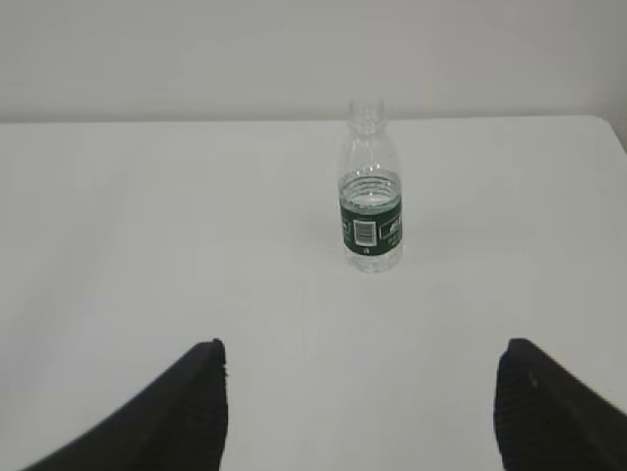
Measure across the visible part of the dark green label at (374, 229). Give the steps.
Actual size ≈ 5.6 cm
Edges: (343, 232), (402, 227)
Apparent size = √((402 - 343)² + (232 - 227)²) = 59 px
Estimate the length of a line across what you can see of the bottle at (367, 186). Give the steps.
Actual size ≈ 5.6 cm
Edges: (338, 187), (400, 185)
Apparent size = √((400 - 338)² + (187 - 185)²) = 62 px
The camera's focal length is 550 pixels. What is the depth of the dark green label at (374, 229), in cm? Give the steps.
Depth = focal length · actual size / apparent size = 550 · 5.6 / 59 = 52.2 cm
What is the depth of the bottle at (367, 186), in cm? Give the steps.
Depth = focal length · actual size / apparent size = 550 · 5.6 / 62 = 49.7 cm
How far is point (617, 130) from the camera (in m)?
0.807
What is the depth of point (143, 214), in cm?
62.5
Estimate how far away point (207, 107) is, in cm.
79.9
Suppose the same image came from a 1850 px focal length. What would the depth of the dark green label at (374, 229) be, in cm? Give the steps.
Depth = focal length · actual size / apparent size = 1850 · 5.6 / 59 = 175.6 cm
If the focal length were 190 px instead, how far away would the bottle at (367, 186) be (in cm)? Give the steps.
Depth = focal length · actual size / apparent size = 190 · 5.6 / 62 = 17.2 cm
